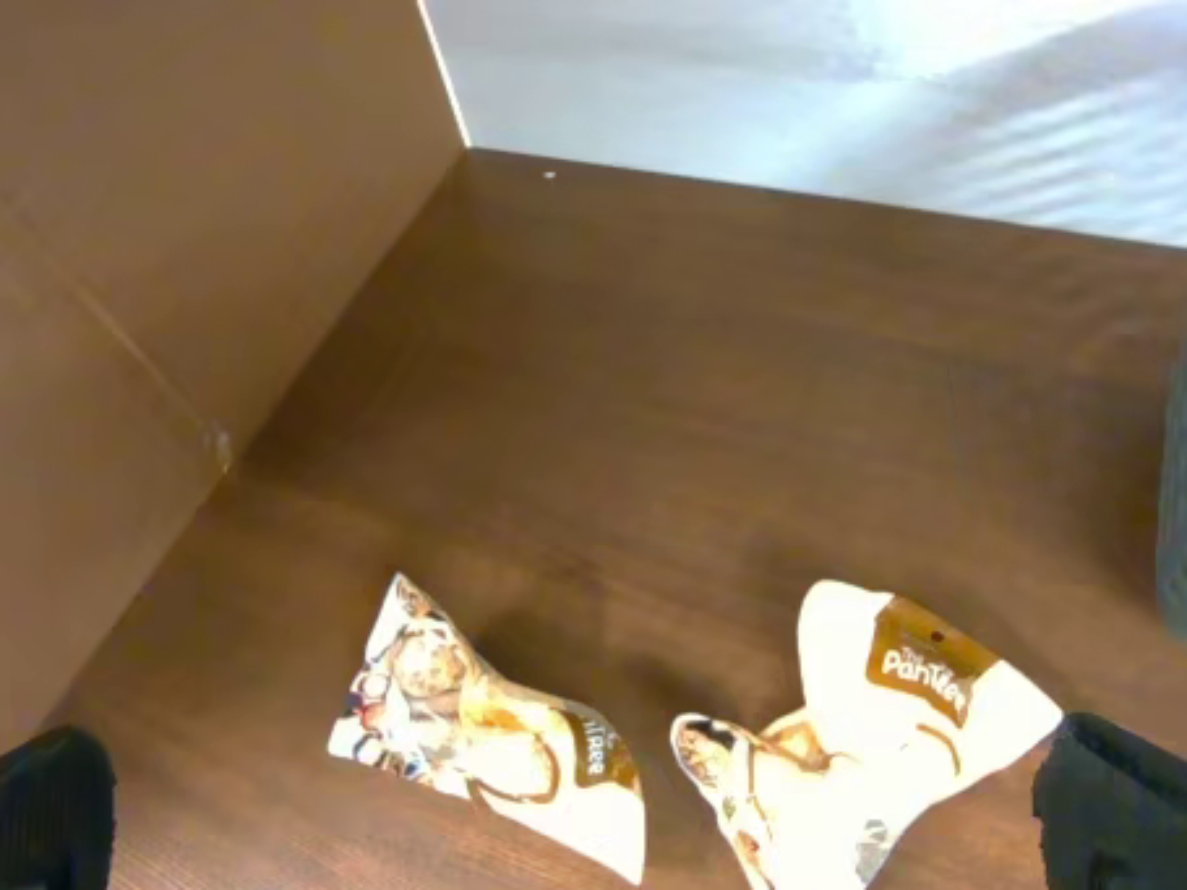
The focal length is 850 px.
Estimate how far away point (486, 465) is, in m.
0.656
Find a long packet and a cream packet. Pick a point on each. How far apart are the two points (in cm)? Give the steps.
Long packet: at (922, 713), depth ≈ 46.0 cm
Cream packet: at (494, 742), depth ≈ 48.5 cm
Difference in the image plane ≈ 23.8 cm
Depth difference = 48.5 - 46.0 = 2.5 cm
Total distance = sqrt(difference in the image plane^2 + depth difference^2) = sqrt(23.8^2 + 2.5^2) = 23.9 cm
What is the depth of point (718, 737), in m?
0.451
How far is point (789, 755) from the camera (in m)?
0.478
